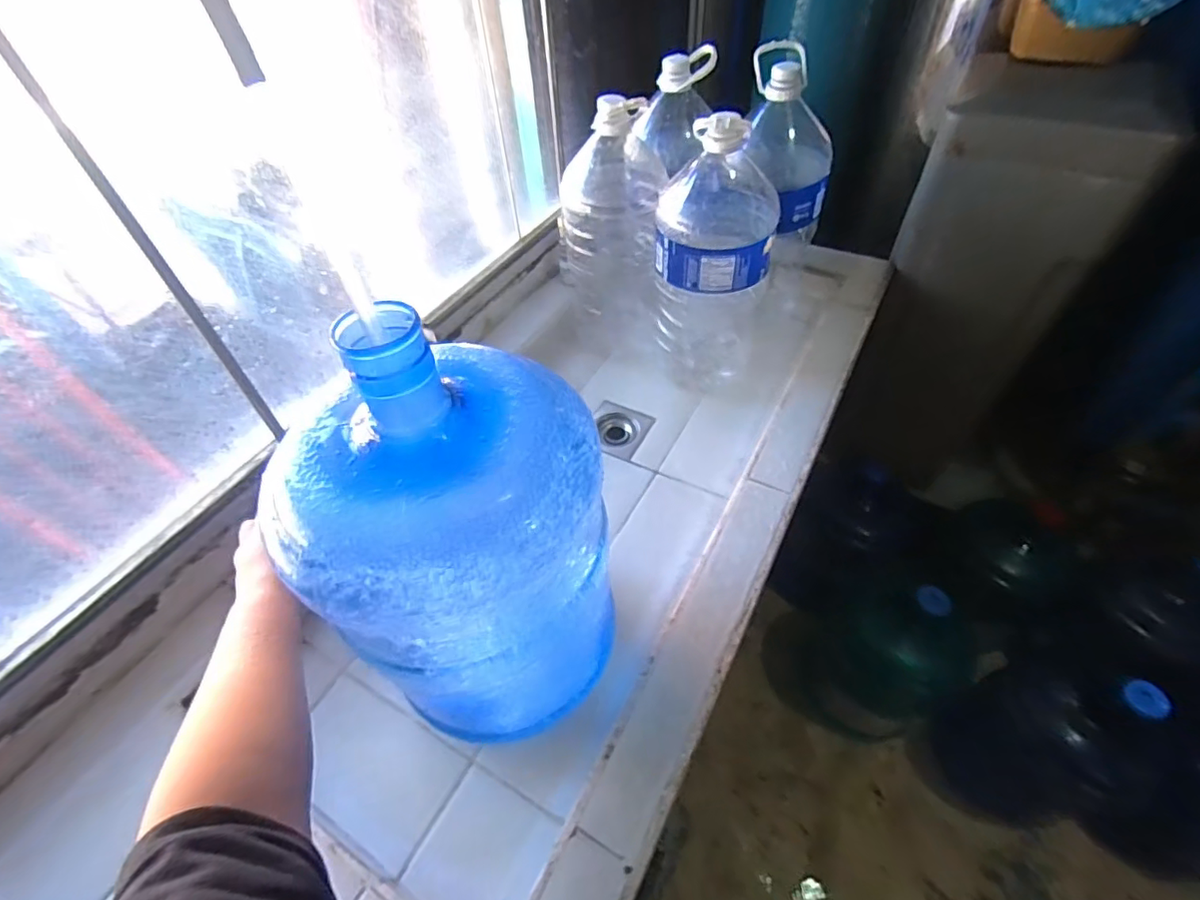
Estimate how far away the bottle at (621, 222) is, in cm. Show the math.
Opposite edges: (626, 97), (597, 346)
Actual size ≈ 41.5 cm
Apparent size = √((626 - 597)² + (346 - 97)²) = 251 px
Focal length ≈ 550 px
Depth = focal length · actual size / apparent size = 550 · 41.5 / 251 = 90.9 cm
